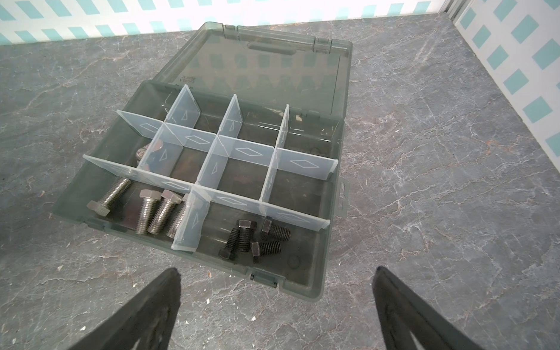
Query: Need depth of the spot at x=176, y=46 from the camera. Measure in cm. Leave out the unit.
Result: 39.5
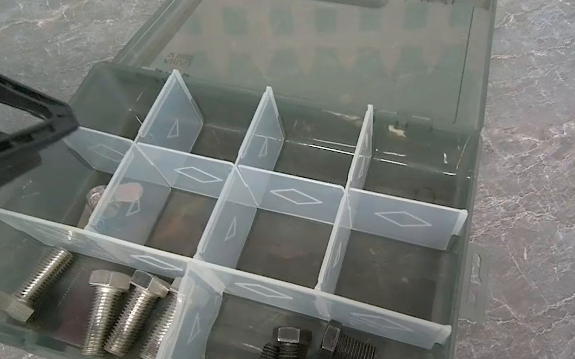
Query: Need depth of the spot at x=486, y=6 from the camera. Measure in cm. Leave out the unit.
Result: 36.9
